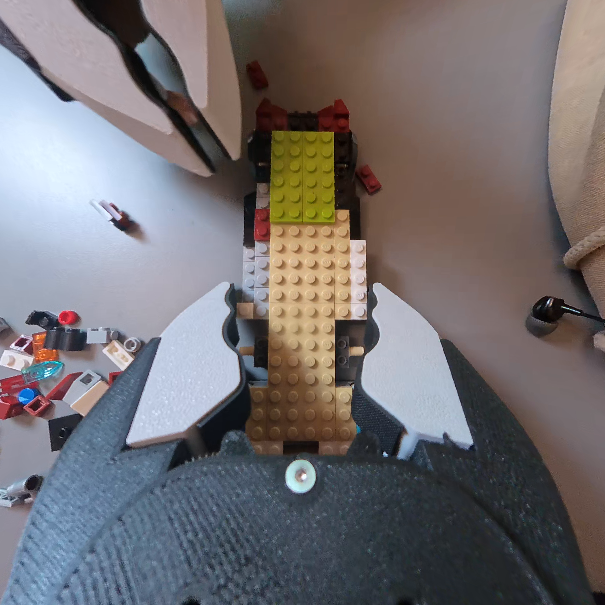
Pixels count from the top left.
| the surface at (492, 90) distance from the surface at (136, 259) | 24.1cm |
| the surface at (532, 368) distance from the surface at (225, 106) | 19.7cm |
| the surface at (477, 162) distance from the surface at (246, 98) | 14.8cm |
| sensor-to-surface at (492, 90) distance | 16.0cm |
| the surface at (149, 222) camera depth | 14.9cm |
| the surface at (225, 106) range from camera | 9.4cm |
